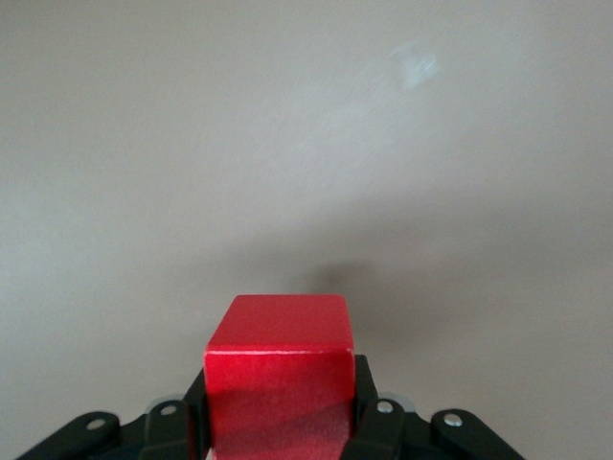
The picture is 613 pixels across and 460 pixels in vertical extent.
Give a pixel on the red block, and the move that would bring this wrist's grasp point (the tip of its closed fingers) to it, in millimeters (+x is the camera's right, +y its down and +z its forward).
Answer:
(280, 369), offset (1, -19, -44)

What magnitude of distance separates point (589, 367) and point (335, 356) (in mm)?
271

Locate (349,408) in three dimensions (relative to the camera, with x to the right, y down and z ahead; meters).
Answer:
(0.013, 0.058, 0.122)

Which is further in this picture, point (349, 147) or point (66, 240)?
point (66, 240)

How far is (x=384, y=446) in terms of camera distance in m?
0.09

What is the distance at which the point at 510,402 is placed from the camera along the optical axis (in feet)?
0.96

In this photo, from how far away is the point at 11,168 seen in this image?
0.30 meters

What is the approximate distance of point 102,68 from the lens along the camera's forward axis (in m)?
0.28

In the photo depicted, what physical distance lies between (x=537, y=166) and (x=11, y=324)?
1.452ft

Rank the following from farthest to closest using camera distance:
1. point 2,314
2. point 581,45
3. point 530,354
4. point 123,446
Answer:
point 2,314, point 530,354, point 581,45, point 123,446

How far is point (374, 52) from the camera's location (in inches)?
10.45

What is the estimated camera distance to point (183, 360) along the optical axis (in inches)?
12.11

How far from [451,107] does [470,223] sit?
3.38 inches

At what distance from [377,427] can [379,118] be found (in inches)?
8.64

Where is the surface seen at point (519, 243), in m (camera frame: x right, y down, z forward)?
(0.157, 0.007, 0.275)

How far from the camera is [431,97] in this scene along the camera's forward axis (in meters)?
0.27

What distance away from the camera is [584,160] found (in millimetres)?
264

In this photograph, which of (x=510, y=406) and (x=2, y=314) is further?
(x=2, y=314)
